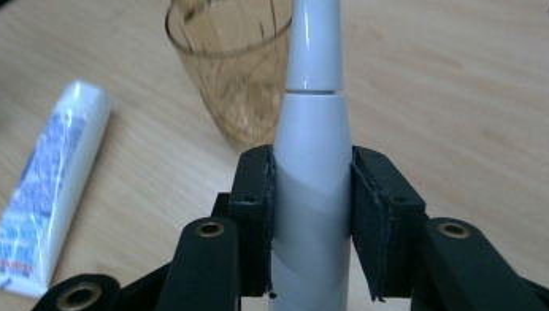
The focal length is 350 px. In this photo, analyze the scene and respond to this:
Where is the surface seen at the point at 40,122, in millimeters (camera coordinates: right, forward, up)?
(-211, 312, 29)

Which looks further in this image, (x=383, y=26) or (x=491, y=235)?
(x=383, y=26)

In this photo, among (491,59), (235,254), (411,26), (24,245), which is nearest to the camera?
(235,254)

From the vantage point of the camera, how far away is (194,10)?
22.4cm

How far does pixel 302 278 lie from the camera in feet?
0.30

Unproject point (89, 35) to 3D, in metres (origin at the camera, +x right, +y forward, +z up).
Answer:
(-0.196, 0.365, 0.127)

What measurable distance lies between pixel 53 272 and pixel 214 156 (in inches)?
5.32

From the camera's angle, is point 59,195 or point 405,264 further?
point 59,195

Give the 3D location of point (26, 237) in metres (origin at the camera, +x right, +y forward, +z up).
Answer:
(-0.168, 0.235, -0.055)

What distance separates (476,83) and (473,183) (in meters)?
0.09

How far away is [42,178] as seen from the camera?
0.24 m

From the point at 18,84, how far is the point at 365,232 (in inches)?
15.33

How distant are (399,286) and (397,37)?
0.27 m

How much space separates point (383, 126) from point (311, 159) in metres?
0.18

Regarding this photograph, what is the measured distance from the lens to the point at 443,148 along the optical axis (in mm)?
241

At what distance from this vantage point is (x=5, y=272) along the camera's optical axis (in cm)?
23.4

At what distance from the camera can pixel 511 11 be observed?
29.7 centimetres

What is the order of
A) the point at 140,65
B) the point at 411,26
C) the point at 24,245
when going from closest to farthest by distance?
the point at 24,245 < the point at 411,26 < the point at 140,65

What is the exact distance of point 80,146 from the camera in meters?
0.26

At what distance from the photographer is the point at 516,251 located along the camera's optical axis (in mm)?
201

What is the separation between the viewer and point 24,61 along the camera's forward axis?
36.1cm

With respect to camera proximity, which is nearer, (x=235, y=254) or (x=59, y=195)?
(x=235, y=254)

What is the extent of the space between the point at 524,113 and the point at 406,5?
0.14 m
